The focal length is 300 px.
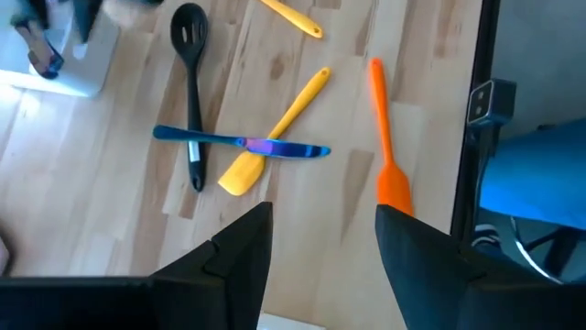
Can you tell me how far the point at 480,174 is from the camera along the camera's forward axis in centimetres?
34.4

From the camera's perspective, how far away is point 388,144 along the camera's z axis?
1.216ft

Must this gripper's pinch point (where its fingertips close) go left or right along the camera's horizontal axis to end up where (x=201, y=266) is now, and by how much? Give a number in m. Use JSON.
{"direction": "left", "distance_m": 0.029}

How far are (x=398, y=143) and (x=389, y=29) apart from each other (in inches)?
6.17

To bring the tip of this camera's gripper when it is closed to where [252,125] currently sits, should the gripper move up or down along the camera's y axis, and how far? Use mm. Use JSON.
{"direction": "up", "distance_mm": 76}

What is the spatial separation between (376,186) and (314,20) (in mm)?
243

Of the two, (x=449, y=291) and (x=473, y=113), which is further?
(x=473, y=113)

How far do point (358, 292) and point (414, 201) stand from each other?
0.426 ft

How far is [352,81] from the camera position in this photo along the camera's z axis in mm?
393

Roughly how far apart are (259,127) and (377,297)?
0.258 metres

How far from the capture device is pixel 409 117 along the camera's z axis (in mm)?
377

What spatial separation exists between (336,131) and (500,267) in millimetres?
332

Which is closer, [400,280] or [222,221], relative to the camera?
[400,280]

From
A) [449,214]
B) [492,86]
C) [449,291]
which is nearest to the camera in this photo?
[449,291]

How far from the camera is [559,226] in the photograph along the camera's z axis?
41.63 inches

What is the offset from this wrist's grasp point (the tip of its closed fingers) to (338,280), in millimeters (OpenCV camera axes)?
(42, 118, 250)

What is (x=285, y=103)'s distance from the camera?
1.308 feet

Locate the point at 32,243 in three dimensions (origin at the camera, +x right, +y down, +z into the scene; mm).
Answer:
(-365, 106, 407)

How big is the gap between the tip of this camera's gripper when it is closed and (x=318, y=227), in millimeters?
268

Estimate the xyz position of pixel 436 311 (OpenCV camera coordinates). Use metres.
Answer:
(0.032, 0.033, 0.067)

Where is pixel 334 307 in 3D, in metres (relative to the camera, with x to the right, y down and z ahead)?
(0.047, 0.168, 0.355)

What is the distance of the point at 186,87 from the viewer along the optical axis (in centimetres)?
41.7

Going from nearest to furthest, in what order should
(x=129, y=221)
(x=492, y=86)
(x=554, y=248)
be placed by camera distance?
(x=492, y=86)
(x=129, y=221)
(x=554, y=248)

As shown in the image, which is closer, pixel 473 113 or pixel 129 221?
pixel 473 113

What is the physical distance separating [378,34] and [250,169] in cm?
24.9

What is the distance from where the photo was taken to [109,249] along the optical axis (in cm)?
39.5

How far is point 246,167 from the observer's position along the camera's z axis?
385mm
